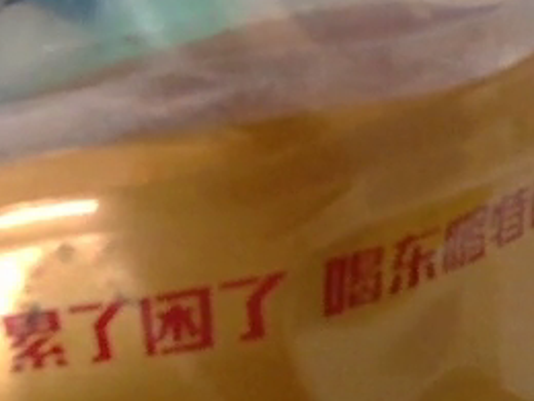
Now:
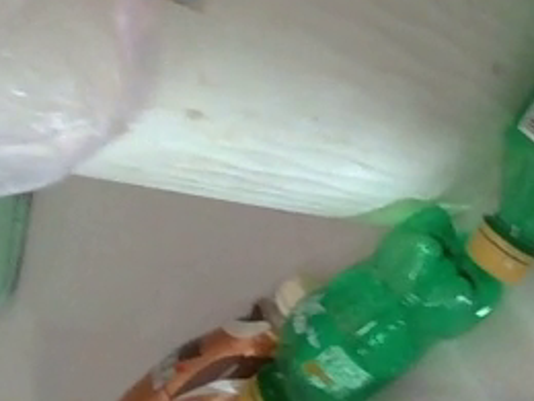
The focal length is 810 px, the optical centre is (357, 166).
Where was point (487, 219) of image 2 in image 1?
out of view
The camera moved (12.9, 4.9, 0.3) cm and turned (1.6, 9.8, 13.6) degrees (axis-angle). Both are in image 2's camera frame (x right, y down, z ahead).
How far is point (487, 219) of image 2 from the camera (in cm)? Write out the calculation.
Same point in image 1: out of view, so can't triangulate
Depth by eye ≈ 37.0 cm
